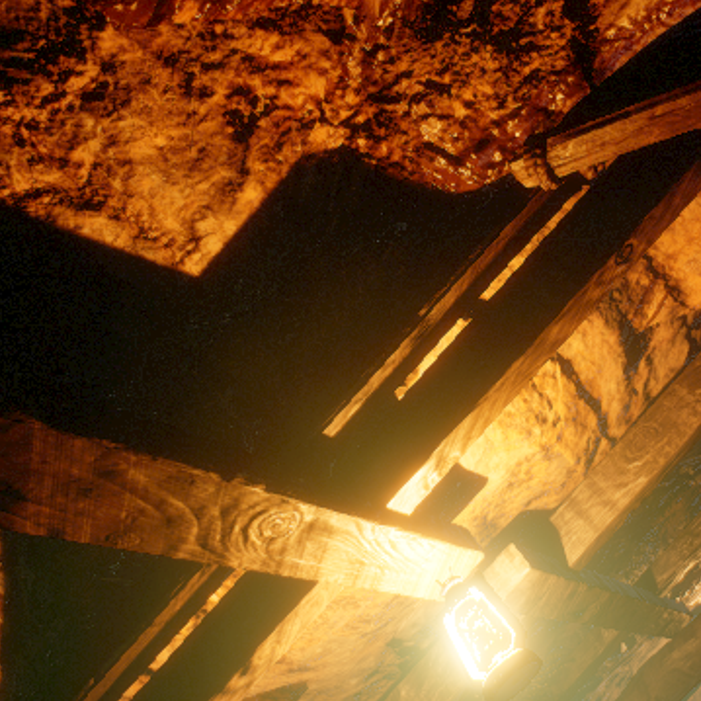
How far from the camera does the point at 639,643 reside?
19.8 ft

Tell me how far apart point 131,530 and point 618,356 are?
2.40 m

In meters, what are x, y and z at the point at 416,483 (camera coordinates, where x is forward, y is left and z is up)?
(2.23, -0.25, -0.46)

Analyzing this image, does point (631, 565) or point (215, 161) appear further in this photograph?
point (631, 565)

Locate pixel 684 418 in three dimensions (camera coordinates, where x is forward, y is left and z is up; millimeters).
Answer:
(3223, -1842, -380)

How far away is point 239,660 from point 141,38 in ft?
6.59

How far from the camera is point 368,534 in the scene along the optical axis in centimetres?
215

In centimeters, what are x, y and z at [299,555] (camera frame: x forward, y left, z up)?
(204, 14, -63)

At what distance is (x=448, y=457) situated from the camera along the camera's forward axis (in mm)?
2228

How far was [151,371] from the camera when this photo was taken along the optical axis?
2.08m

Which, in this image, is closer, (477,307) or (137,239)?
(137,239)

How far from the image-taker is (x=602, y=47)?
1472 millimetres

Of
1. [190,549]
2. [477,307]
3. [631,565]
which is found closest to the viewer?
[190,549]

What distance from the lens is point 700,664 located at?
189 inches

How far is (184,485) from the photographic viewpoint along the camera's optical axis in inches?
65.2

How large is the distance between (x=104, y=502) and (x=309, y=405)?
0.75m

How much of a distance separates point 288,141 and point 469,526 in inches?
88.7

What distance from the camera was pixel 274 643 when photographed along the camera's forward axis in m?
2.38

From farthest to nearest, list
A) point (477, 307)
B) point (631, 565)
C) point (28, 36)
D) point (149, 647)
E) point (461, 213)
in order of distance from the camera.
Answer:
point (631, 565), point (477, 307), point (149, 647), point (461, 213), point (28, 36)

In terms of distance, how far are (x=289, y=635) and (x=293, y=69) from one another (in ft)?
6.29

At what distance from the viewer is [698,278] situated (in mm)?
2807

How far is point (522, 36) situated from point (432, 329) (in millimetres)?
935
